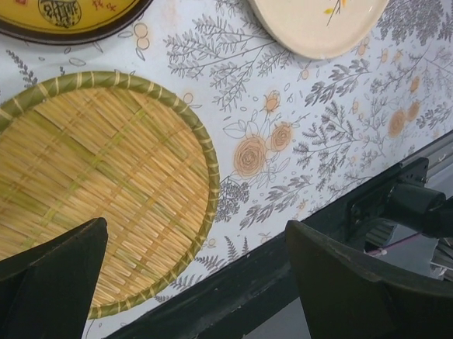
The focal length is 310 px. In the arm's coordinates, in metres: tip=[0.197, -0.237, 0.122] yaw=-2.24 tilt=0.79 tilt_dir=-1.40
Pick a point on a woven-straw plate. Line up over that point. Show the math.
Woven-straw plate: pixel (88, 186)
Where the gripper would land: (125, 179)
Gap right in the picture ~ -0.026 m
Gap up in the picture ~ 0.000 m
Picture right, in the arm's axes = (cos(yaw), sin(yaw)) = (cos(-2.24), sin(-2.24)) = (-0.620, -0.784)
Picture up, in the arm's axes = (-sin(yaw), cos(yaw)) = (0.784, -0.620)
Move = gap right * picture right + gap up * picture up = -0.026 * (-0.620, -0.784) + 0.000 * (0.784, -0.620) = (0.016, 0.020) m
New position = tip + move = (0.197, -0.237) + (0.016, 0.020) = (0.213, -0.217) m
Length of the move = sqrt(0.016**2 + 0.020**2) = 0.026 m
Lined up already (within 0.02 m)? 0.026 >= 0.02, so no
